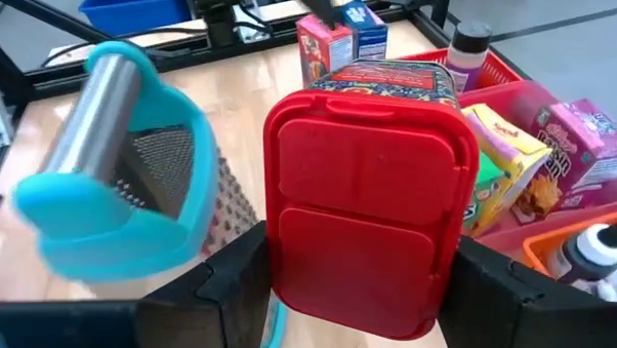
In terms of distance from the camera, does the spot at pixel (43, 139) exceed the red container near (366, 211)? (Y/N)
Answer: Y
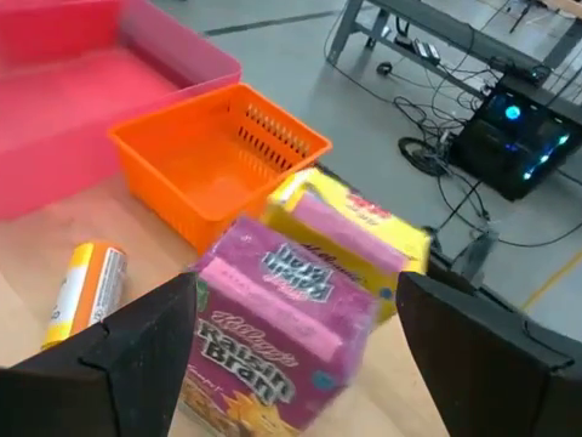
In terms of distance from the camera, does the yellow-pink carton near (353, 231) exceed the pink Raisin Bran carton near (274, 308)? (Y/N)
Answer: Y
